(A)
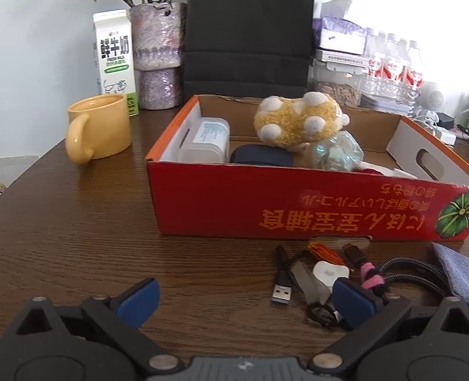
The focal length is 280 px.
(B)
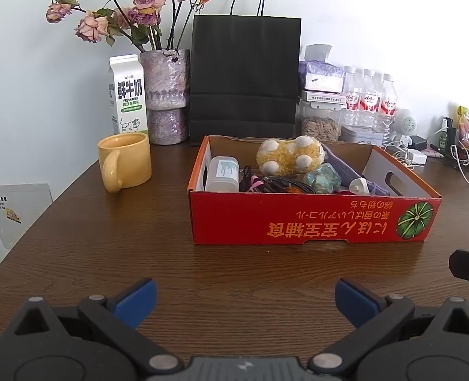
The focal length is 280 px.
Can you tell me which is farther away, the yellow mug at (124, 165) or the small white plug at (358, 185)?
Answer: The yellow mug
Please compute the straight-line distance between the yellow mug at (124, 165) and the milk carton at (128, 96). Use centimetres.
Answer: 22.7 cm
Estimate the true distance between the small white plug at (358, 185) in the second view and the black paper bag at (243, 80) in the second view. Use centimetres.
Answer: 38.9 cm
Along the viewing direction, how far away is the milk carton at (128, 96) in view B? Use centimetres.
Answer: 57.8 cm
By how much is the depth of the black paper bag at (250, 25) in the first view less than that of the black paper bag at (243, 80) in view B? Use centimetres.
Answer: 13.6 cm
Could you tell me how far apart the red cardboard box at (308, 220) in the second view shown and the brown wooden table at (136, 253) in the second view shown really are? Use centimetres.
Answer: 20.3 cm
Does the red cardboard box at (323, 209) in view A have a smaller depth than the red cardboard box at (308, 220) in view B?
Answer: Yes
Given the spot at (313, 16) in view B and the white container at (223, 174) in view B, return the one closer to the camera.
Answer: The white container at (223, 174) in view B
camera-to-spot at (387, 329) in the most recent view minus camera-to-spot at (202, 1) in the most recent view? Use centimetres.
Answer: -38.2 cm
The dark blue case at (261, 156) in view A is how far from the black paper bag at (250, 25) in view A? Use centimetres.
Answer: 34.6 cm
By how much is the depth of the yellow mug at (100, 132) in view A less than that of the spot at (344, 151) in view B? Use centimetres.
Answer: 15.3 cm
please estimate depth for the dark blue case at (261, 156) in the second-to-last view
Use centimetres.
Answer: 30.4 cm
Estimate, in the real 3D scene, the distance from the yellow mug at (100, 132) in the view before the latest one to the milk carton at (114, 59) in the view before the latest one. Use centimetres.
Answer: 22.3 cm
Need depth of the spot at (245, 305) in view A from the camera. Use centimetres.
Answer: 17.8 cm
